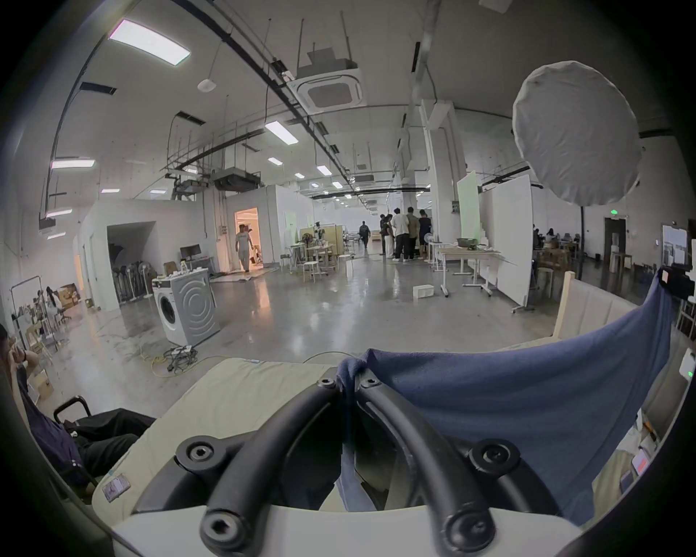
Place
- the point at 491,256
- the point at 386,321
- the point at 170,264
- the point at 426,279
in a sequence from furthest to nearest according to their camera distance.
the point at 170,264, the point at 426,279, the point at 491,256, the point at 386,321

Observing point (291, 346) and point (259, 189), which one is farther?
point (259, 189)

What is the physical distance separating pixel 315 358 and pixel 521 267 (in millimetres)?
2837

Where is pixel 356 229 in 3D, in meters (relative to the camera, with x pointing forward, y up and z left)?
(7.284, 1.782, -0.282)

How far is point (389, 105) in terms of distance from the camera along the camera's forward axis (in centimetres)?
462.4

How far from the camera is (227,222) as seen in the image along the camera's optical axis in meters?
6.812

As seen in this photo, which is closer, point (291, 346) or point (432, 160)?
point (291, 346)

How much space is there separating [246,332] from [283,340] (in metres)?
0.627

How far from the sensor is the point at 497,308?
2397mm

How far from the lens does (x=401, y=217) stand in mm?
6013

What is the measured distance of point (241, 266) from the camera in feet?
23.070

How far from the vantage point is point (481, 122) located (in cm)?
468.1

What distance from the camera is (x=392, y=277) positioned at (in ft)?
15.010

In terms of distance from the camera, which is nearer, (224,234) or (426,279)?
(426,279)

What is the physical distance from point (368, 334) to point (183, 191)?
7574 millimetres

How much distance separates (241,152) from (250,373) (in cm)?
748.8

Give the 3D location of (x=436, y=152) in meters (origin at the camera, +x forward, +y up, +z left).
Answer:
(4.909, 3.676, -2.570)

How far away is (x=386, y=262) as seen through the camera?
631.0cm

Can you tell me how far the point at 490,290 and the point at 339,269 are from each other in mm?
4034

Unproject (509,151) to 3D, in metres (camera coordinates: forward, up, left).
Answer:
(4.999, 4.646, -5.865)

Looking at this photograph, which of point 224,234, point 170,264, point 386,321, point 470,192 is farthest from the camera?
point 224,234

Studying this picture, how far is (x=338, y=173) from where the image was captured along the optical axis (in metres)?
7.258

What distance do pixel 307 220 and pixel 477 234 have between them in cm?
588.3
